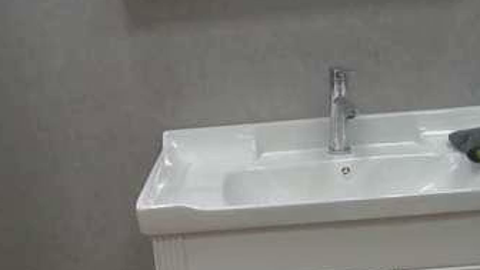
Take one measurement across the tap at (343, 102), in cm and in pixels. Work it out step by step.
Actual span ≈ 18.7 cm
Endpoints: (342, 153), (344, 69)
Span in pixels = √((344 - 342)² + (153 - 69)²) = 84 px
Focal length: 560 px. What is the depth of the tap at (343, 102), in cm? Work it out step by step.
Distance from the camera = focal length × actual span / span in pixels = 560 × 18.7 / 84 = 124.7 cm
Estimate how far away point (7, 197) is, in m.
1.357
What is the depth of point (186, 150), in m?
1.271
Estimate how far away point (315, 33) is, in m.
1.256
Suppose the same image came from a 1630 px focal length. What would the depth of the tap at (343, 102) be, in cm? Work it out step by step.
Distance from the camera = focal length × actual span / span in pixels = 1630 × 18.7 / 84 = 362.9 cm
